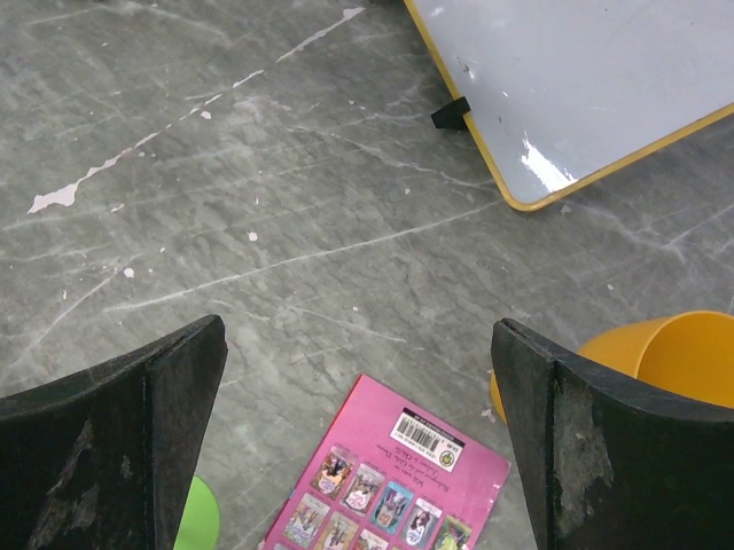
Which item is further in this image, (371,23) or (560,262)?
(371,23)

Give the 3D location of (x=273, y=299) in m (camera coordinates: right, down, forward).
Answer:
(-0.078, 0.021, 0.344)

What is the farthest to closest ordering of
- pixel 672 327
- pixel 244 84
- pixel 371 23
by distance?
pixel 371 23 → pixel 244 84 → pixel 672 327

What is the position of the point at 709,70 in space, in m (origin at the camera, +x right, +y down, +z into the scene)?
(0.227, -0.137, 0.303)

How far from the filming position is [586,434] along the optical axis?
0.287 ft

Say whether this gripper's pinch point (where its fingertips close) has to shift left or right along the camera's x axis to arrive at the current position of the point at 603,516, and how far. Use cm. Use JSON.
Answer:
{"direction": "right", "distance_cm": 4.5}

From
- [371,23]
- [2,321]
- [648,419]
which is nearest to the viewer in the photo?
[648,419]

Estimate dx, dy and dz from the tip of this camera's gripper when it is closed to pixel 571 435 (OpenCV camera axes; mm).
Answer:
(44, 17, -56)

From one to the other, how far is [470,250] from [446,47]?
6.73 inches

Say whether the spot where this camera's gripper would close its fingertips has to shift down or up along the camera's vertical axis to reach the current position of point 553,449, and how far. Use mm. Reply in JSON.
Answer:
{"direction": "down", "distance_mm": 24}

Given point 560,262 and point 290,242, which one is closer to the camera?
point 290,242

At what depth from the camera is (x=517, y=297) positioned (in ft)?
1.211

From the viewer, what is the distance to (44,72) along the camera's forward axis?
36.0cm

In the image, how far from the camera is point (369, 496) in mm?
316

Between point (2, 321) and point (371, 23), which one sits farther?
point (371, 23)

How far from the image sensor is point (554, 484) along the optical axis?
10.1cm

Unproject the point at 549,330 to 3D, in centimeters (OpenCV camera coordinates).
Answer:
(14.2, 4.8, 36.7)

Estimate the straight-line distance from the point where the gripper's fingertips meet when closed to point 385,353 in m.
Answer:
0.202

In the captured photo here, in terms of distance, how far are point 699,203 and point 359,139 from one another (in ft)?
1.040

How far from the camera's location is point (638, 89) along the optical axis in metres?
0.321

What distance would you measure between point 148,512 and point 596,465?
0.092 m

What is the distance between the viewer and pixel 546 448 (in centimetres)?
10.6

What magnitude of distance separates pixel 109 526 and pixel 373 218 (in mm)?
304

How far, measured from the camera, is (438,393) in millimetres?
344

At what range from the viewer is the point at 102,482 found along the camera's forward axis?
79mm

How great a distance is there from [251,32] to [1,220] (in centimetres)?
24.8

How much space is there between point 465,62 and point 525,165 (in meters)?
0.100
